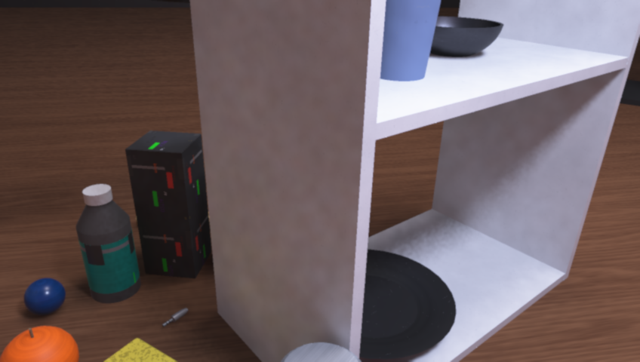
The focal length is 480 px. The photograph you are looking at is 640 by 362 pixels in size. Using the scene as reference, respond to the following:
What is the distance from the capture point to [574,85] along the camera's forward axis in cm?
57.1

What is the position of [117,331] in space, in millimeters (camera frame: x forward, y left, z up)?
(543, 230, -171)

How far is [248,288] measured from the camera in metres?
0.48

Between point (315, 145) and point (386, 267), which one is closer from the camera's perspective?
point (315, 145)

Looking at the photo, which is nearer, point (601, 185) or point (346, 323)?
point (346, 323)

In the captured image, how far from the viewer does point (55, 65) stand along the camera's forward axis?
1.76 metres

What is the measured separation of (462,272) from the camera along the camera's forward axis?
2.097 feet

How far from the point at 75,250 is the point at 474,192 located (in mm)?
591

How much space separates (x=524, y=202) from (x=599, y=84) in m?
0.18

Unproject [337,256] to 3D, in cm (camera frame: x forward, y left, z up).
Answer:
(34.6, -1.3, -5.4)

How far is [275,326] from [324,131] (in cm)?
22.7

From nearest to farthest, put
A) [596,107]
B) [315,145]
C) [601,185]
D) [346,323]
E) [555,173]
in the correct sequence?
[315,145] < [346,323] < [596,107] < [555,173] < [601,185]

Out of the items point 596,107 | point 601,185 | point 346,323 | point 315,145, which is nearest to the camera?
point 315,145

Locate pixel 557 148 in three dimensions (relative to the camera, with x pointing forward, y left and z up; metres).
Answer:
(0.607, -0.301, 0.041)

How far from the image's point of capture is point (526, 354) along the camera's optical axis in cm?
52.5

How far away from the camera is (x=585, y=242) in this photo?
735 millimetres

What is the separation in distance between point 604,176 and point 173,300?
2.808 feet

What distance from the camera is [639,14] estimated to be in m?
0.50

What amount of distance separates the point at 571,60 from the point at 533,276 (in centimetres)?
28.8

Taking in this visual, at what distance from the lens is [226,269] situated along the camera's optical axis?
1.704 ft

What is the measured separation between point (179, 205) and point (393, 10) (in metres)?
0.35

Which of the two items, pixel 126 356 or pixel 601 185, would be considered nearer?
pixel 126 356

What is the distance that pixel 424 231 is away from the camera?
28.89 inches
